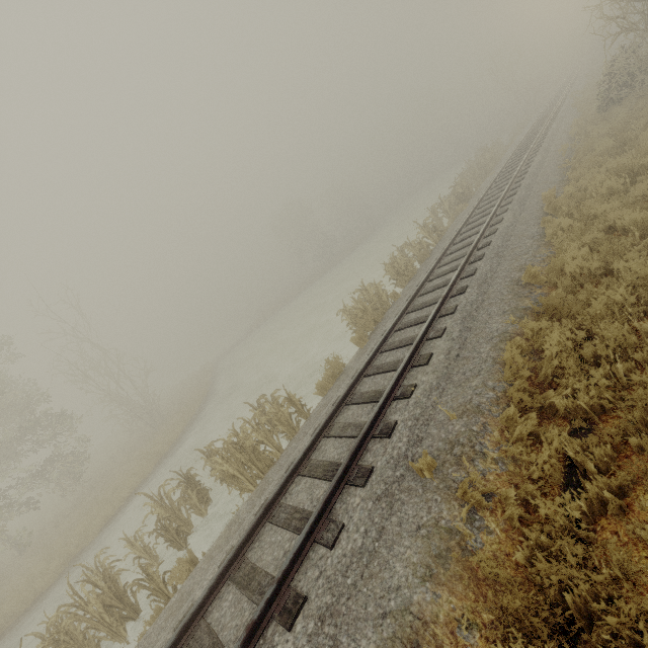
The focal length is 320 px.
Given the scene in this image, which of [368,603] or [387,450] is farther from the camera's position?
[387,450]

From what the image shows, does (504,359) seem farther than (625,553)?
Yes

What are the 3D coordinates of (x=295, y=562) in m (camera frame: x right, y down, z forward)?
(-0.42, 3.46, 4.70)

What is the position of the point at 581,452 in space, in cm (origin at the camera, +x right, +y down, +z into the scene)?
(318, 158, 399)

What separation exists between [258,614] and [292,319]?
29288 mm

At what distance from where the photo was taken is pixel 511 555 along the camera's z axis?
3658 millimetres

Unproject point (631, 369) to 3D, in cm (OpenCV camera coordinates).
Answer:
(428, 63, 452)

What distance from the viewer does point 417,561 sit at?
3.86m

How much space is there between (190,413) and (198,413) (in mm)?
1825

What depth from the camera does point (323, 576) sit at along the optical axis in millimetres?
4328

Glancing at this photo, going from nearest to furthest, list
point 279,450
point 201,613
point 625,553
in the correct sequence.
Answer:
point 625,553 < point 201,613 < point 279,450

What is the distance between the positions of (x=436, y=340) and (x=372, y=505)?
4.13m

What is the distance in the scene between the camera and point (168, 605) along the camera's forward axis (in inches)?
245

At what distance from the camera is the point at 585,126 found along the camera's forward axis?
54.2ft

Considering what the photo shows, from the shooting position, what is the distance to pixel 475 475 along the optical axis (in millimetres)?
4387

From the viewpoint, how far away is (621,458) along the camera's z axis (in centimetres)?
388

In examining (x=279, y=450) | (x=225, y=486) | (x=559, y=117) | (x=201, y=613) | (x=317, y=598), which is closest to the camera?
(x=317, y=598)

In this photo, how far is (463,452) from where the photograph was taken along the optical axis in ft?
15.6

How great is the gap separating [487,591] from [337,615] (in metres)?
1.76

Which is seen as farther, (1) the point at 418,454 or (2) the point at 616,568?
(1) the point at 418,454

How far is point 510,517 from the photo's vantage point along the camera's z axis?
153 inches

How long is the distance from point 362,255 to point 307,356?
23778 mm
